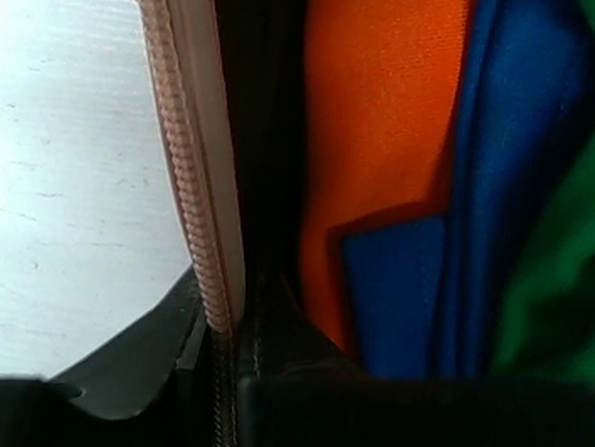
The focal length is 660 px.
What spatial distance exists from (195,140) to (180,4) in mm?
20

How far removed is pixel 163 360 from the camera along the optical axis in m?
0.086

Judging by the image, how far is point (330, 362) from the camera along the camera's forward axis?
0.286 feet

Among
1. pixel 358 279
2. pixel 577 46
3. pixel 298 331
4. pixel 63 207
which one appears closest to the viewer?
pixel 298 331

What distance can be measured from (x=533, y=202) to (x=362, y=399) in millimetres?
111

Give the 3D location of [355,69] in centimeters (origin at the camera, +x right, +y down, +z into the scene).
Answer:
(1.2, -3.1, 13.3)

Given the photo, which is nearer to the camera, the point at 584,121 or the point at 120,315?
the point at 584,121

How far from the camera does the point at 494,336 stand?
5.65 inches

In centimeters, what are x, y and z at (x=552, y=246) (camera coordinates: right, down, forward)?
(4.9, 0.4, 12.9)

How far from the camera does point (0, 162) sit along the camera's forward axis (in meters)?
0.215

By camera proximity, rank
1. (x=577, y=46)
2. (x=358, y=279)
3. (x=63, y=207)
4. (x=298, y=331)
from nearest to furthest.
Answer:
(x=298, y=331) < (x=577, y=46) < (x=358, y=279) < (x=63, y=207)

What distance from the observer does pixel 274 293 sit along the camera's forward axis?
11.7 cm

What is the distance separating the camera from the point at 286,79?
0.163 m

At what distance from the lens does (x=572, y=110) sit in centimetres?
13.0

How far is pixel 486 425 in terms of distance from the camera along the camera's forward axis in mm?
34

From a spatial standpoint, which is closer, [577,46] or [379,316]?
[577,46]

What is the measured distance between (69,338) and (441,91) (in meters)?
0.186

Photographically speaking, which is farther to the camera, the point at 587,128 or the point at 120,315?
the point at 120,315

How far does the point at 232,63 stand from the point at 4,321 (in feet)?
0.513

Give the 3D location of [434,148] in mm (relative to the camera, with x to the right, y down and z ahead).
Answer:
(28, -16, 138)

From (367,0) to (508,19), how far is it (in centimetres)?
2.7

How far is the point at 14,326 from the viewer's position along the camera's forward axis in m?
0.254
